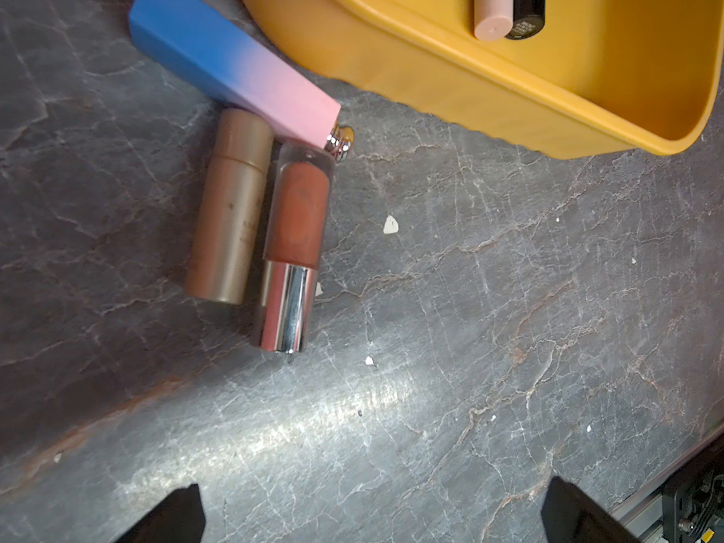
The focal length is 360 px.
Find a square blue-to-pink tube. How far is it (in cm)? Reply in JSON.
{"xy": [233, 62], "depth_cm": 12.5}
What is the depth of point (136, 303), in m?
0.133
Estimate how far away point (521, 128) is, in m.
0.173
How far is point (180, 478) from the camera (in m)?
0.144
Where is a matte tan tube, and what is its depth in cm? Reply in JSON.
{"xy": [228, 208], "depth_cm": 12.8}
